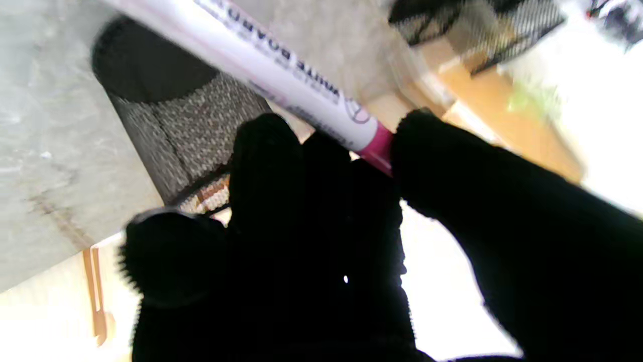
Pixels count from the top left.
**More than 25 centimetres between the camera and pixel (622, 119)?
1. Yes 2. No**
1

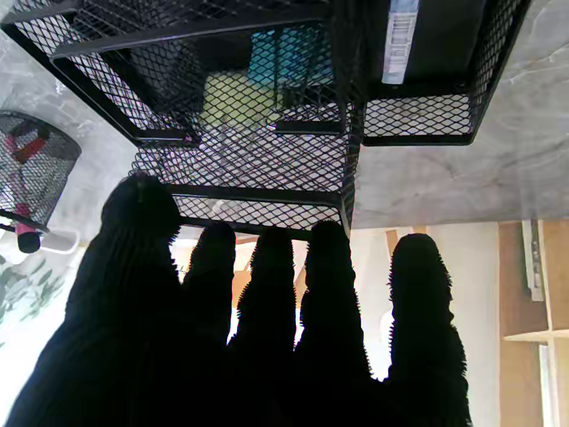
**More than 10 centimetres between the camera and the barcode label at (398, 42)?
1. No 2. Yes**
2

